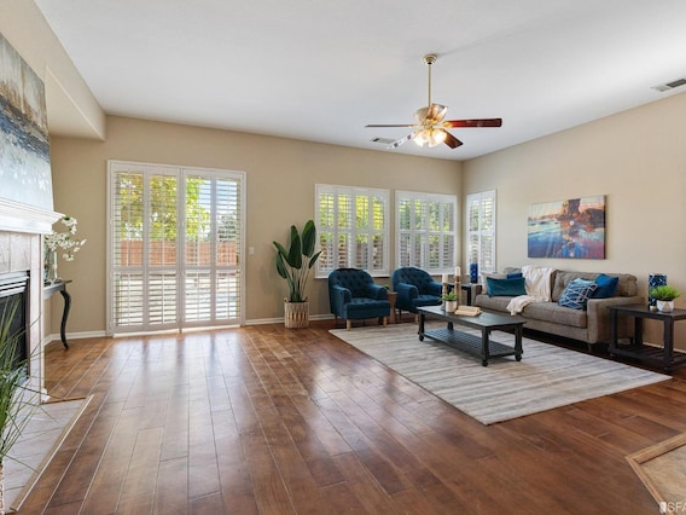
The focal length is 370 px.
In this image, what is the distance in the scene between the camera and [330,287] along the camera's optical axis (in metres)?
6.20

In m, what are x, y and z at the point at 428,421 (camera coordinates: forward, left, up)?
(2.68, -0.61, -1.18)

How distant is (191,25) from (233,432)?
3.23 metres

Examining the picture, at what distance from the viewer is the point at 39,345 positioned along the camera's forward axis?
3.07 metres

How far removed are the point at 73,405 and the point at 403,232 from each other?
5.66 meters

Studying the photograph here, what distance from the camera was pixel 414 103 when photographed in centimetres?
472

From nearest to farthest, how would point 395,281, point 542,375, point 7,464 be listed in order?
point 7,464 < point 542,375 < point 395,281

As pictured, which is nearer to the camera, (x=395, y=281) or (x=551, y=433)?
(x=551, y=433)

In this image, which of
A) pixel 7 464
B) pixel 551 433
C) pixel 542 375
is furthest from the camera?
pixel 542 375

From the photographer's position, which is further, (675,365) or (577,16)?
(675,365)

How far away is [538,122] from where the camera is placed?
538 cm

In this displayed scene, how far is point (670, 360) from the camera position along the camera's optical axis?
148 inches

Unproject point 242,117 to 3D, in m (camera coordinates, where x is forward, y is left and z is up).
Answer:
(5.27, 1.44, 1.99)

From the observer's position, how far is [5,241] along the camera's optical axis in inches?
97.9

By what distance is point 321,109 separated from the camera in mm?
4924

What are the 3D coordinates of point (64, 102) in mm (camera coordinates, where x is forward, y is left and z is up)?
(3756, 2844, 1584)

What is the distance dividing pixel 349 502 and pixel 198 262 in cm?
455

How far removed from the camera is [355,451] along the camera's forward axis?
2274 millimetres

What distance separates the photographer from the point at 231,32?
3179 mm

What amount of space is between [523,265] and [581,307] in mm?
1808

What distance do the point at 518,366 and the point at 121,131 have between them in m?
5.94

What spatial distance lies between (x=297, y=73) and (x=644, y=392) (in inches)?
176

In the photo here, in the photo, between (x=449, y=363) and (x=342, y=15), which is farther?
(x=449, y=363)
